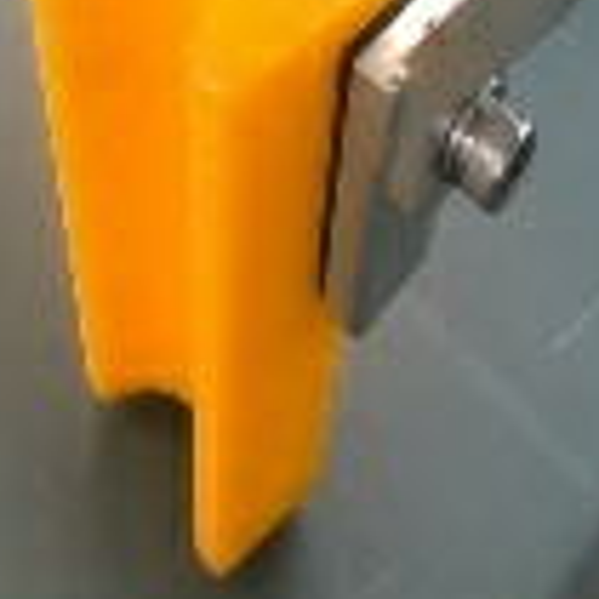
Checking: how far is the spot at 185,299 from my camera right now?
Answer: 171 millimeters
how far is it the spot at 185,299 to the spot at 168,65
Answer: 45 millimeters
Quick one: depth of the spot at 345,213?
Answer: 123 millimeters
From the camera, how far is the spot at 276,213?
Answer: 121 millimeters
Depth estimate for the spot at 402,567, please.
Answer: 192 millimeters
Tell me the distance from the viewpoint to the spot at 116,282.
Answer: 167 millimeters
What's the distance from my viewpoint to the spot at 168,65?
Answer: 135 millimeters
